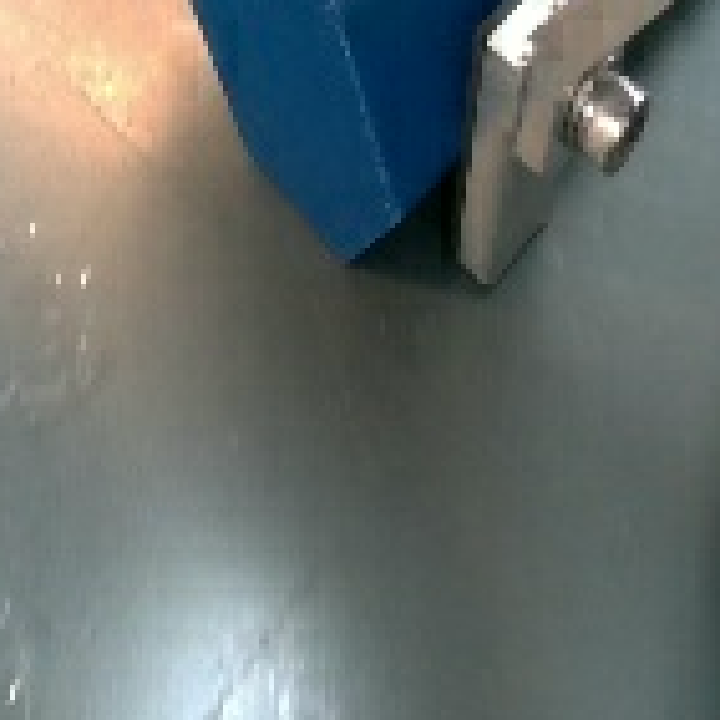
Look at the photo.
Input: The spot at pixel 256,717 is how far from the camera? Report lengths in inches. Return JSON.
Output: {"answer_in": 4.4}
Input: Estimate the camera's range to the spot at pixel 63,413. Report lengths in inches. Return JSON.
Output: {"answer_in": 5.0}
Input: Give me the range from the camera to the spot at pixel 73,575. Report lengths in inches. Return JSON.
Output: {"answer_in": 4.7}
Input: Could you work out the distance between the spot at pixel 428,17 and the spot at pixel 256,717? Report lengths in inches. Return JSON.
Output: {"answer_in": 3.0}
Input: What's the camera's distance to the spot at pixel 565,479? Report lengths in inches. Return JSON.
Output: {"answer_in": 4.8}
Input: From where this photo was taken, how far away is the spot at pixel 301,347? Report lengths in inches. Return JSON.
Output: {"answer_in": 5.2}
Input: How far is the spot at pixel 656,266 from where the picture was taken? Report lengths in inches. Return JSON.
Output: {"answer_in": 5.4}
